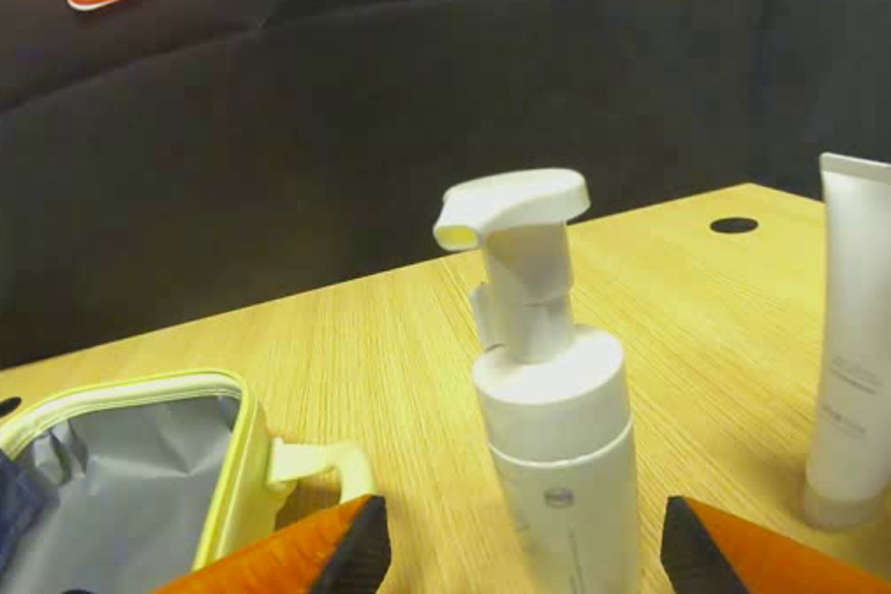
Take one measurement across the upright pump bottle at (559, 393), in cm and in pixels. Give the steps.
Physical size ≈ 3.7 cm
Endpoints: (481, 411), (625, 379)
Size in the image = sqrt((625 - 481)^2 + (411 - 379)^2) = 148 px
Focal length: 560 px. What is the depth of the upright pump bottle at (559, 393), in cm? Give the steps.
Distance = focal length * physical size / size in the image = 560 * 3.7 / 148 = 14.0 cm
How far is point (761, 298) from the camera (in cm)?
41.3
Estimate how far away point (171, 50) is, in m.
0.430
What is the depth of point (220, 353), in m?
0.486
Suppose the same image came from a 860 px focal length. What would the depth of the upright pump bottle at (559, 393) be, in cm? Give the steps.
Distance = focal length * physical size / size in the image = 860 * 3.7 / 148 = 21.5 cm
